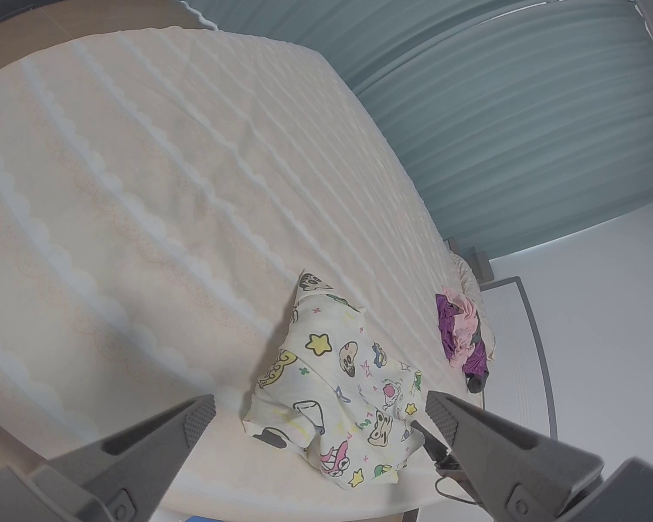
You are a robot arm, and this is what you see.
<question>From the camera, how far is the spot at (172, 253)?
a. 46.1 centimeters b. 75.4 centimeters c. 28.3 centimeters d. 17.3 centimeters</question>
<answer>d.</answer>
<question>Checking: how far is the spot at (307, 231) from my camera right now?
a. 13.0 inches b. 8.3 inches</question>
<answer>a.</answer>
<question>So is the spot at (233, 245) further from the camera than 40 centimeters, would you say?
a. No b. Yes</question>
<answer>a.</answer>
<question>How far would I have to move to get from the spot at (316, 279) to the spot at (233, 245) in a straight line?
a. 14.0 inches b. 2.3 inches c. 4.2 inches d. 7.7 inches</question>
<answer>c.</answer>
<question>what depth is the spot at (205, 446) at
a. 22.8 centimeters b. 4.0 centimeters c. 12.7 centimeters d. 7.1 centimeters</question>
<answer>c.</answer>
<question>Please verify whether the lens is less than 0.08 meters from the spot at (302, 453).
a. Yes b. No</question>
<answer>b.</answer>
